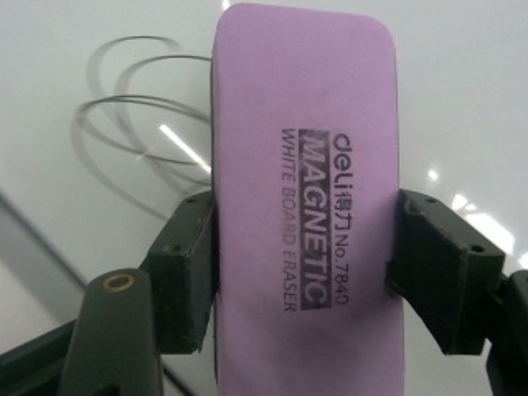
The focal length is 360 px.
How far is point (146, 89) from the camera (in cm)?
13.4
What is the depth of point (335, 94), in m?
0.087
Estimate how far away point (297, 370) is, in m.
0.088
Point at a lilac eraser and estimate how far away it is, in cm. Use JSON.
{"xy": [306, 155], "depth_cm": 8.6}
